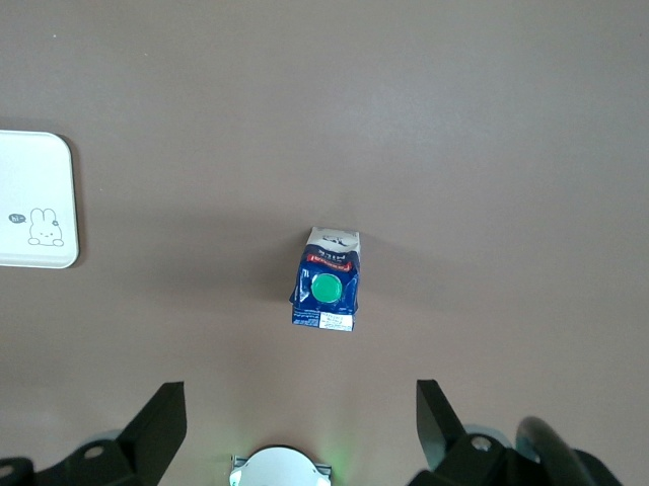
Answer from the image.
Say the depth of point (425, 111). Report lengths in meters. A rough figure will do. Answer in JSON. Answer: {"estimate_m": 0.59}
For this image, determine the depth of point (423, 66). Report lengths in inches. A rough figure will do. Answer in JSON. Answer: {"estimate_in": 23}
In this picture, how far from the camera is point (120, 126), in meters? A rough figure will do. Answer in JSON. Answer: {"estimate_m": 0.61}
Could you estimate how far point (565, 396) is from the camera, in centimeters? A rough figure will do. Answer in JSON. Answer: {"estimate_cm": 68}
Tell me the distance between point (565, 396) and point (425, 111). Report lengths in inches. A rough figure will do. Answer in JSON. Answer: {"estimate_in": 22}
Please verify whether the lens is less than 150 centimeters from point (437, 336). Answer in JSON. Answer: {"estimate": true}
